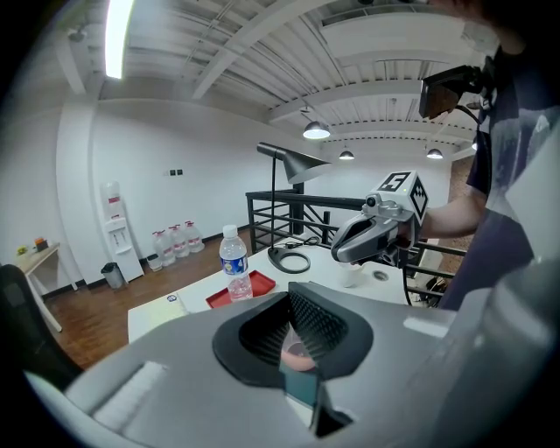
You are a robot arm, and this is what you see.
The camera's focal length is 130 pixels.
<question>I want to know how far the surface at (x=226, y=165) is from the camera. No need to be exact.</question>
<answer>243 cm.</answer>
<question>When you look at this picture and think about how far things are from the camera, which would you say is nearer, the surface at (x=213, y=218) or the surface at (x=188, y=262)?</question>
<answer>The surface at (x=188, y=262).</answer>
<question>What's the z-distance of the surface at (x=210, y=122) from the camera? No need to be exact.</question>
<answer>198 cm.</answer>
<question>Which is closer to where the photo was taken from, the surface at (x=233, y=192) or the surface at (x=185, y=215)?</question>
<answer>The surface at (x=185, y=215).</answer>
<question>What distance is the surface at (x=167, y=175) from the camera at? No need to be exact.</question>
<answer>166 cm.</answer>
